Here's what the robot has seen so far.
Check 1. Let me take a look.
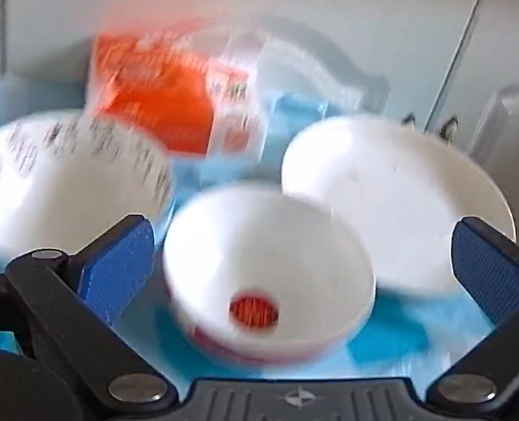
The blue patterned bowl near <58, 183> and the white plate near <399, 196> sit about 249 mm from each other.
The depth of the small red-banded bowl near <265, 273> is 313 mm.
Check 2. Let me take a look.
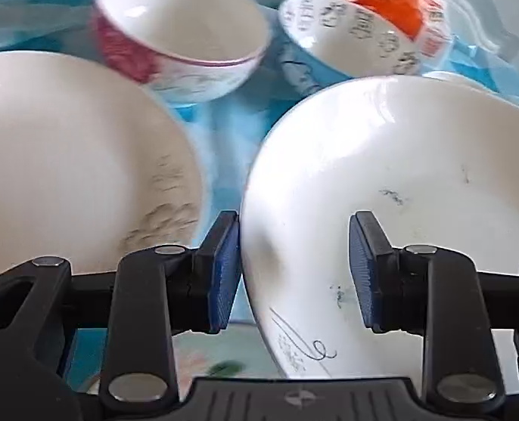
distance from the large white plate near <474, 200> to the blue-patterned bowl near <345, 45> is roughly 289 mm
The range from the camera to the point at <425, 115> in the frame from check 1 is 528 mm.
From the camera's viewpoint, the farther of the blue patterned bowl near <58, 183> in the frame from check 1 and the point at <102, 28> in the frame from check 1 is the point at <102, 28> in the frame from check 1.
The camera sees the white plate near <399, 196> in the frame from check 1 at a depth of 427 mm.
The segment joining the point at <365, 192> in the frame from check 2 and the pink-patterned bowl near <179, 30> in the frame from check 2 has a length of 257 mm.
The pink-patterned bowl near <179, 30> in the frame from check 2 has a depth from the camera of 394 mm.
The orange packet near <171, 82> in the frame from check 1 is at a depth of 359 mm.
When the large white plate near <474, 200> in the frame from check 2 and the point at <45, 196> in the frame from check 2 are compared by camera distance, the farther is the point at <45, 196> in the frame from check 2.
